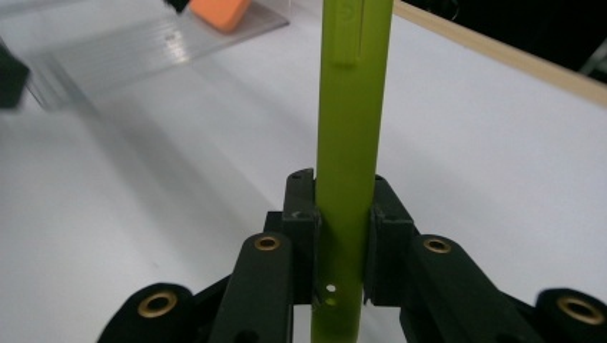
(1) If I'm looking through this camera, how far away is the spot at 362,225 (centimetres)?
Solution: 8.1 cm
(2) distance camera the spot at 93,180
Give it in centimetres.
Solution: 20.1 cm
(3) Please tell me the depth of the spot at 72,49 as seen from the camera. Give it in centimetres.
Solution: 29.6 cm
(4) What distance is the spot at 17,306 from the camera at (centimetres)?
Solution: 15.1 cm
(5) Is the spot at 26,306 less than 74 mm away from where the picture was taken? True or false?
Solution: false
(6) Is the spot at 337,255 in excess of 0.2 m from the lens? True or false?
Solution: false
